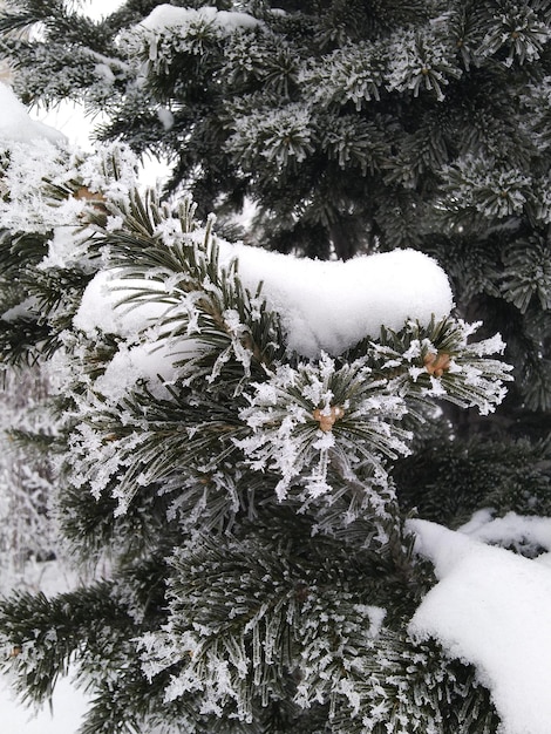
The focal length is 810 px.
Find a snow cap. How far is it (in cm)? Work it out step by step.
Location: (342, 293)
Edges: (220, 263), (453, 300)
Size in the image = sqrt((453 - 220)^2 + (300 - 263)^2) = 236 px
Actual size: about 12.5 cm
Distance from the camera = focal length * actual size / size in the image = 810 * 12.5 / 236 = 42.9 cm
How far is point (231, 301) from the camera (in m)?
0.397
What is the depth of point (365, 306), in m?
0.423
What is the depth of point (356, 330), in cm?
42.9
